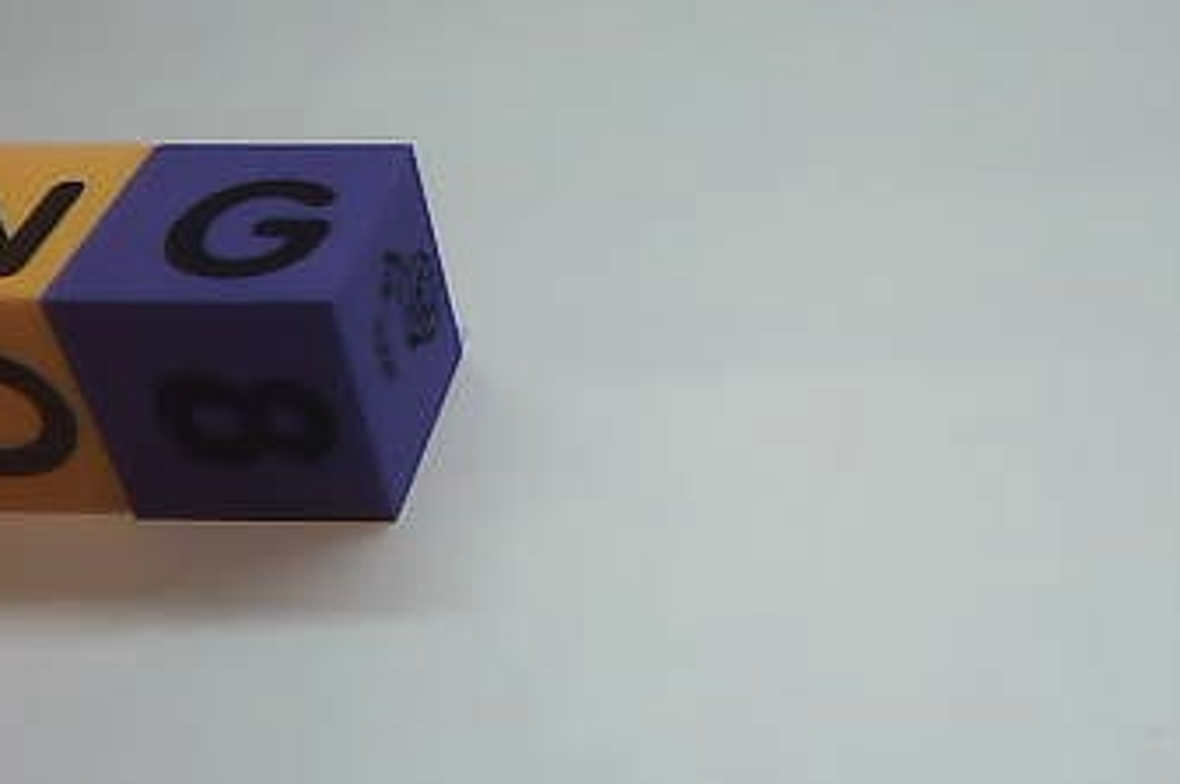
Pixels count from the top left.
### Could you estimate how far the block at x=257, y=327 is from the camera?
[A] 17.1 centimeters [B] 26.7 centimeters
[B]

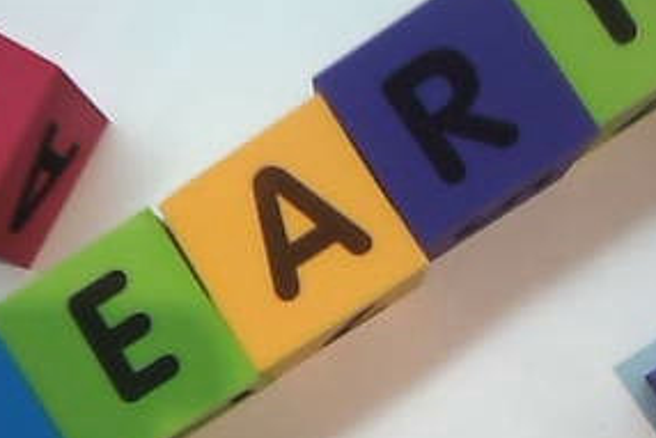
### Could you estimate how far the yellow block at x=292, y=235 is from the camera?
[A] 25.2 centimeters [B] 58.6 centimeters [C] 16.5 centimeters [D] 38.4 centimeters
[A]

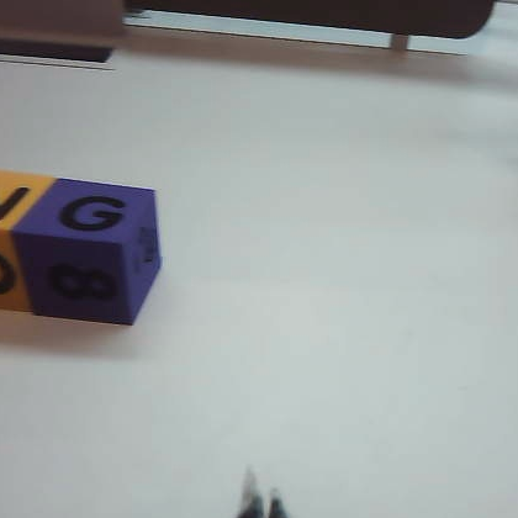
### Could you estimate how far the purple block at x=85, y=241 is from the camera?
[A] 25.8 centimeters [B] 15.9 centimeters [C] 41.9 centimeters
[A]

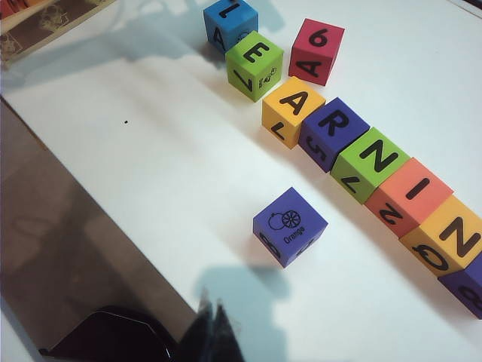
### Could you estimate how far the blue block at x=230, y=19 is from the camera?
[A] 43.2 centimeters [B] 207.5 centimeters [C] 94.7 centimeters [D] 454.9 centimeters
[A]

